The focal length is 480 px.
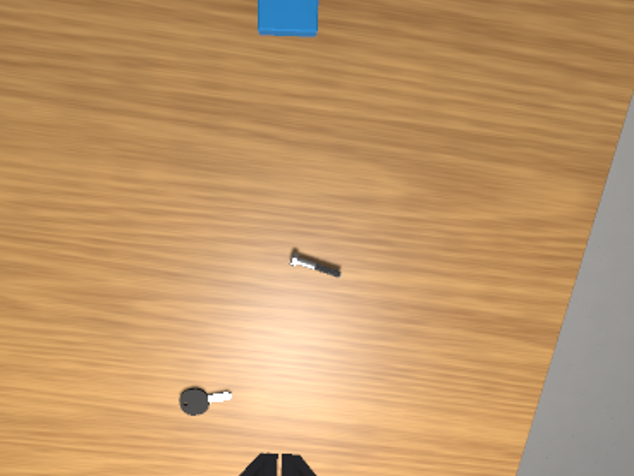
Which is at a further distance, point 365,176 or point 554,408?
point 554,408

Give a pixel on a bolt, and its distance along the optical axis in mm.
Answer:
(313, 265), 381 mm

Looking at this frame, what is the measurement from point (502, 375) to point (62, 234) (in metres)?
0.386

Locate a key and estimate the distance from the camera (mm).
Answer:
(200,401), 413 mm

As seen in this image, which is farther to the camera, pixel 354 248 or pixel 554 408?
pixel 554 408

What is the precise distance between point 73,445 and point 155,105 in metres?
0.308

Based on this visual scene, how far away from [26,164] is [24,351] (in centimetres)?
15.8

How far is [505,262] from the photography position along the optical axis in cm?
39.7

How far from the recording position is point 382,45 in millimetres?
346

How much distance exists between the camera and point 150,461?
1.412ft

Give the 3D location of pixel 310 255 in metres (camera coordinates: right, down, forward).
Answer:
(-0.006, 0.014, 0.386)

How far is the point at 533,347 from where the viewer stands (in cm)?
42.1

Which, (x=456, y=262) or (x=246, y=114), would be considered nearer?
(x=246, y=114)

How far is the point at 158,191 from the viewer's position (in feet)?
1.197

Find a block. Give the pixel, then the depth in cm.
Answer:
(287,6), 31.0 cm

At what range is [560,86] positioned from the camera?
36.2 cm

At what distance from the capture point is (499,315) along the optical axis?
410 millimetres

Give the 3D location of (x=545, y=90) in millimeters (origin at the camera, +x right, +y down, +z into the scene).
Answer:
(170, -110, 362)

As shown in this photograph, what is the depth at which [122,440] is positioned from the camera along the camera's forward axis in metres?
0.423

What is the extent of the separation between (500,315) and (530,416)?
0.350ft
